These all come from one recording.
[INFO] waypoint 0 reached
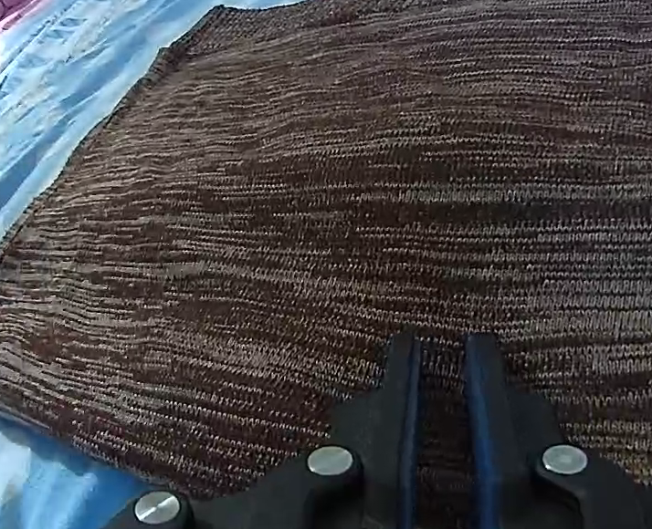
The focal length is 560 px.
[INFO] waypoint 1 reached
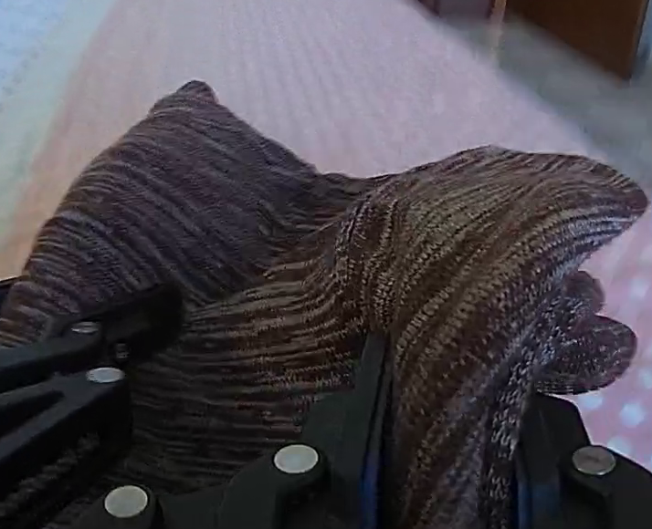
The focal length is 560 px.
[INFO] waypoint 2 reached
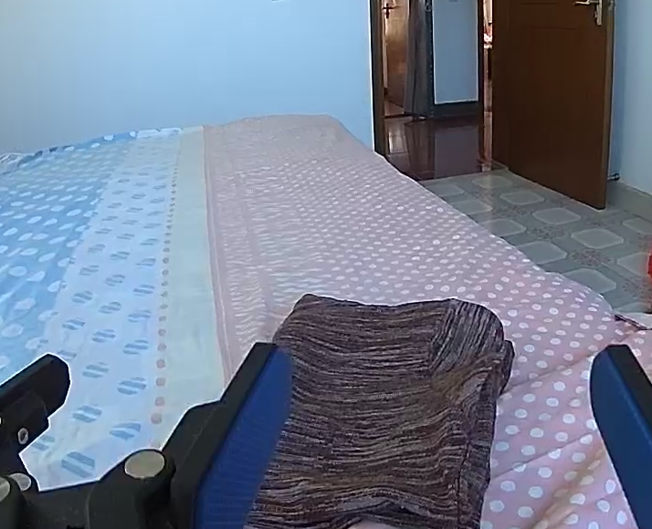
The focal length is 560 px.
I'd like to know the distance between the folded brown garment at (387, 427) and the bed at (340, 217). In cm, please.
~52.5 cm
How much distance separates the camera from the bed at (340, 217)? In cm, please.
~88.4 cm
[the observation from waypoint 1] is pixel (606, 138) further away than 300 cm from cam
No
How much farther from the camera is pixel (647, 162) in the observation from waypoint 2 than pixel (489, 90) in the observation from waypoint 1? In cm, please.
164.3 cm
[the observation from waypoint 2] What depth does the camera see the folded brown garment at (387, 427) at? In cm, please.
~39.6 cm
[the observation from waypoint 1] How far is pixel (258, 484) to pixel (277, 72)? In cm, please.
~41.9 cm
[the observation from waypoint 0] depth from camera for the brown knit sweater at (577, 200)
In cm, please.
~12.8 cm
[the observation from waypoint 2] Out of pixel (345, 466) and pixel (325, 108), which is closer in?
Pixel (345, 466)
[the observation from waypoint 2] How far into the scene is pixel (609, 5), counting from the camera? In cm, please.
~194.6 cm
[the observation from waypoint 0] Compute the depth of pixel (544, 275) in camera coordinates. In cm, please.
~12.3 cm
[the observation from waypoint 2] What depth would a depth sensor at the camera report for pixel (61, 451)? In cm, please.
~43.2 cm
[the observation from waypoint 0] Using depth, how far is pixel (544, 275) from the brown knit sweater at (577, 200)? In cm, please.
~2.2 cm
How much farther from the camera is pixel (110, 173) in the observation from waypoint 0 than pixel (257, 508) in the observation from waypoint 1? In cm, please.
15.8 cm
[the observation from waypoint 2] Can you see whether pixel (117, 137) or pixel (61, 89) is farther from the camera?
Pixel (61, 89)
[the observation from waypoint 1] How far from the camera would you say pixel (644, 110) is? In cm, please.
~177.0 cm
